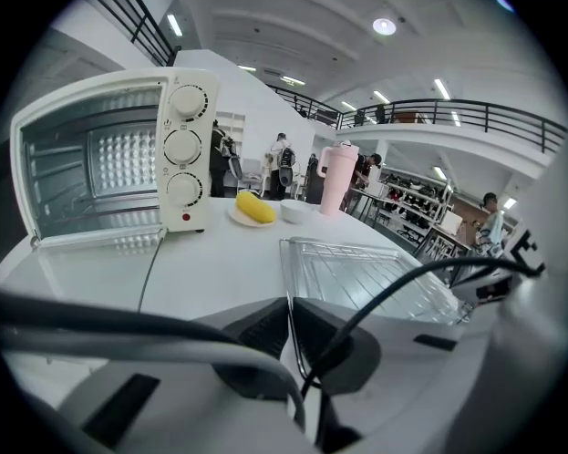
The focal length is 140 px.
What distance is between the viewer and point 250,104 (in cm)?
257.6

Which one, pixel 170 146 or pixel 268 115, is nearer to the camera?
pixel 170 146

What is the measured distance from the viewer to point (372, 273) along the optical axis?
0.766ft

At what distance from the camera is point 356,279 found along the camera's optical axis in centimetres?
21.5

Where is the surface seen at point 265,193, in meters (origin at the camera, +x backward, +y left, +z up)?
(-3.592, 0.487, 0.888)

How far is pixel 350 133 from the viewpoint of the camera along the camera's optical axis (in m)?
4.026

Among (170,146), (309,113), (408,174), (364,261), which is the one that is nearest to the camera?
(170,146)

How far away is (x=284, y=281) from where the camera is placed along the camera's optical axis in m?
0.192

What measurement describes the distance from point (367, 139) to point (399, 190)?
1839 millimetres

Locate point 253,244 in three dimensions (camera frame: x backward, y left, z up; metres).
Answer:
(-0.259, 0.058, -0.034)

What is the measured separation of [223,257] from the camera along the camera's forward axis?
210 mm

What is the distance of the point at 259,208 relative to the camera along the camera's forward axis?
33.2 cm

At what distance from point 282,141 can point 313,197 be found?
1966 mm

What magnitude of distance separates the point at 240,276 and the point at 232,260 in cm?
3.7

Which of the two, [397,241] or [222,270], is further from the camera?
[397,241]

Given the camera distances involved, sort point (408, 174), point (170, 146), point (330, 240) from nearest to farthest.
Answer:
1. point (170, 146)
2. point (330, 240)
3. point (408, 174)

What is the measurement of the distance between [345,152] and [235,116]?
3.489 metres

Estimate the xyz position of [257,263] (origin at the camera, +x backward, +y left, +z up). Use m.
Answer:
(-0.214, 0.043, -0.059)

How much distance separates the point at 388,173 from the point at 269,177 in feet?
11.552

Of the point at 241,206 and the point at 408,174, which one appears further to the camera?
the point at 408,174

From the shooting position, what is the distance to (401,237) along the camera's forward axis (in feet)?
10.356

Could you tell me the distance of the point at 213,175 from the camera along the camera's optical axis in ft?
7.543

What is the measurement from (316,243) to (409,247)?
406.2 cm
